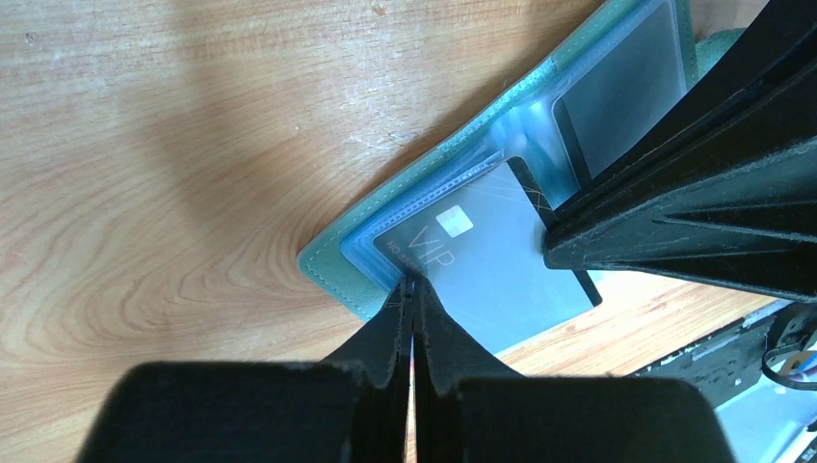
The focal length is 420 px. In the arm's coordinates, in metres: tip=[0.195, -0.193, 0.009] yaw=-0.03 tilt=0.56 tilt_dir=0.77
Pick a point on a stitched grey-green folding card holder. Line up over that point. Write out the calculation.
Stitched grey-green folding card holder: pixel (325, 265)
Going straight down, the gripper lands at: (404, 274)
Gap right in the image: about -0.029 m
Gap up in the image: about 0.013 m
Image right, in the arm's axes = (cos(yaw), sin(yaw)) = (cos(-0.03), sin(-0.03)) = (1.000, -0.030)
Image up, in the arm's axes = (-sin(yaw), cos(yaw)) = (0.030, 1.000)
Move = gap right * image right + gap up * image up = -0.029 * (1.000, -0.030) + 0.013 * (0.030, 1.000) = (-0.029, 0.014) m
Target = tip + move = (0.195, -0.193) + (-0.029, 0.014) = (0.166, -0.179) m
Distance to move = sqrt((-0.029)^2 + 0.014^2) = 0.032 m
Lined up already (within 0.02 m)? 0.032 >= 0.02, so no
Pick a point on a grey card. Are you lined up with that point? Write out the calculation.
Grey card: pixel (469, 241)
Going straight down, the gripper lands at: (404, 274)
Gap right in the image: about 0.018 m
Gap up in the image: about 0.019 m
Image right, in the arm's axes = (cos(yaw), sin(yaw)) = (cos(-0.03), sin(-0.03)) = (1.000, -0.030)
Image up, in the arm's axes = (-sin(yaw), cos(yaw)) = (0.030, 1.000)
Move = gap right * image right + gap up * image up = 0.018 * (1.000, -0.030) + 0.019 * (0.030, 1.000) = (0.019, 0.018) m
Target = tip + move = (0.195, -0.193) + (0.019, 0.018) = (0.214, -0.175) m
Distance to move = sqrt(0.019^2 + 0.018^2) = 0.026 m
Lined up (within 0.02 m)? 0.026 >= 0.02, so no
